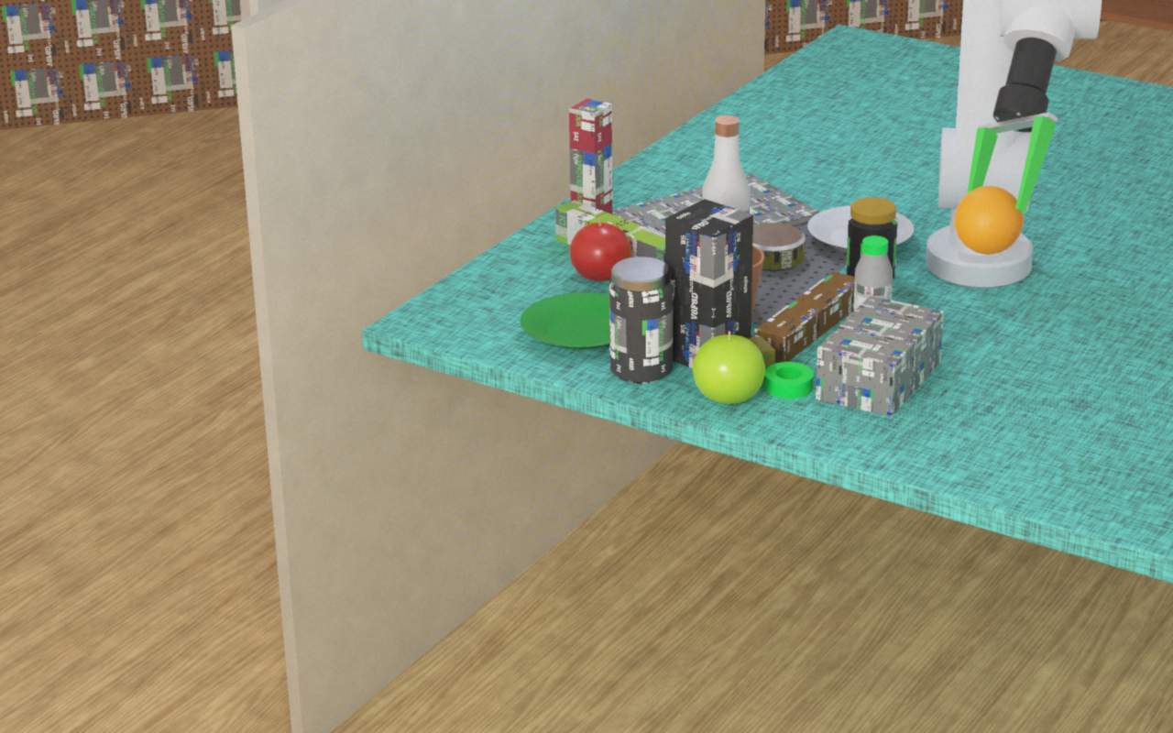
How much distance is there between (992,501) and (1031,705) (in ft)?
3.09

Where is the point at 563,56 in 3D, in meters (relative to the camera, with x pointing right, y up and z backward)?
(-0.034, 0.456, -3.569)

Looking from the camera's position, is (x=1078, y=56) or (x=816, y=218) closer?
(x=816, y=218)

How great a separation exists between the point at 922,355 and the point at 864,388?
0.10 meters

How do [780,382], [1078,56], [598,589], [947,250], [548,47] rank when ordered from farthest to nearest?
[1078,56] → [598,589] → [548,47] → [947,250] → [780,382]

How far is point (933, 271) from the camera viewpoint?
3.15m

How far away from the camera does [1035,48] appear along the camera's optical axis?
2.83 meters

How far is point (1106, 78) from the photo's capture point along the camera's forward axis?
3.77 m

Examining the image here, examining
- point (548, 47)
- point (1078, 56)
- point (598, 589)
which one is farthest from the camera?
point (1078, 56)

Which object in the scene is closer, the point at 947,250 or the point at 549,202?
the point at 947,250

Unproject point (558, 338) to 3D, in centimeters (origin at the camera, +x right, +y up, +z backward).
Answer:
(-3.5, 3.5, -299.6)

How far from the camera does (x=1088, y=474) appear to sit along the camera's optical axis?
269.1 cm

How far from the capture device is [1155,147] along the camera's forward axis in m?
3.52

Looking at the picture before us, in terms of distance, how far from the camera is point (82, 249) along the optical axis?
4945 millimetres

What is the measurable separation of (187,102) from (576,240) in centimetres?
268.7

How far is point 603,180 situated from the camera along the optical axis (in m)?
3.25

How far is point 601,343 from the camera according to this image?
116.88 inches

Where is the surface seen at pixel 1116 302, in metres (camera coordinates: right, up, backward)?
(0.671, 0.081, -3.072)

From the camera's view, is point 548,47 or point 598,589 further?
point 598,589

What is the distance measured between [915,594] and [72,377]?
64.52 inches

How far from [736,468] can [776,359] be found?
1.19 metres

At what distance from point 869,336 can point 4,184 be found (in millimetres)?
2907

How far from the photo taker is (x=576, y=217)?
321.7 centimetres
